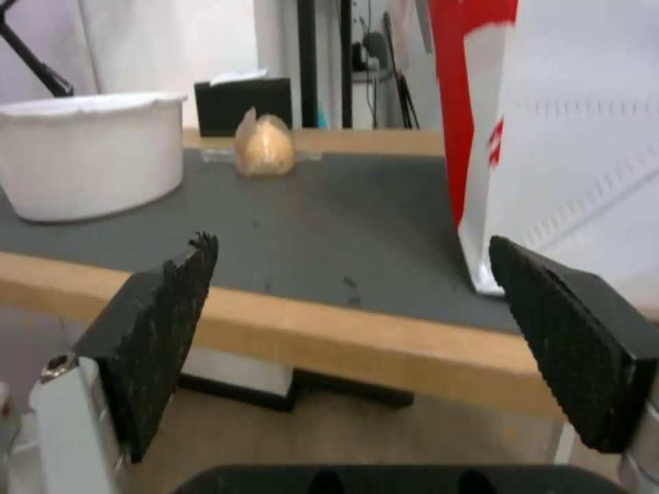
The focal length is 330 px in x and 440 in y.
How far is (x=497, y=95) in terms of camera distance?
0.21 metres

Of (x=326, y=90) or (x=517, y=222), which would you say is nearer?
(x=517, y=222)

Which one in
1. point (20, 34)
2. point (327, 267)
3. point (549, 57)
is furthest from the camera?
point (20, 34)

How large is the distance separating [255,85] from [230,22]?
213 millimetres

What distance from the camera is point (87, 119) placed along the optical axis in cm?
35.2

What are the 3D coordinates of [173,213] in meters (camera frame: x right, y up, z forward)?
(-0.197, 0.035, 0.415)

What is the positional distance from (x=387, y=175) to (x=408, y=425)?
2.975ft

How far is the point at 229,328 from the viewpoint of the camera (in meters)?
0.25

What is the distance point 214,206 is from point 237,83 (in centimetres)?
42.4

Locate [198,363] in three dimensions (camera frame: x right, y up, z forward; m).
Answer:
(-0.535, -0.341, 1.339)

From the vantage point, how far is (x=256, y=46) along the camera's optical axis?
86.2 centimetres

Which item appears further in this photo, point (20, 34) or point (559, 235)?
point (20, 34)

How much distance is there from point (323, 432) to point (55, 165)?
1029mm

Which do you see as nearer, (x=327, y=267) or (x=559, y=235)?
(x=559, y=235)

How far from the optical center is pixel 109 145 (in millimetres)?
373

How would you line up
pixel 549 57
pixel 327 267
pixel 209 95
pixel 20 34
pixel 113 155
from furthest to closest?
pixel 20 34 → pixel 209 95 → pixel 113 155 → pixel 327 267 → pixel 549 57

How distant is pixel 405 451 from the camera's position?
1118 mm

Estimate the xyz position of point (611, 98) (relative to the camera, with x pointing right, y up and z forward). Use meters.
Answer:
(0.159, 0.065, 0.189)

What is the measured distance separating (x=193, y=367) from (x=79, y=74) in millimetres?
857

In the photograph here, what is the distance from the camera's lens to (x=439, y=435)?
115.9 cm

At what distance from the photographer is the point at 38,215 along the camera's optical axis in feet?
1.28

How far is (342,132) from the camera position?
0.79 meters
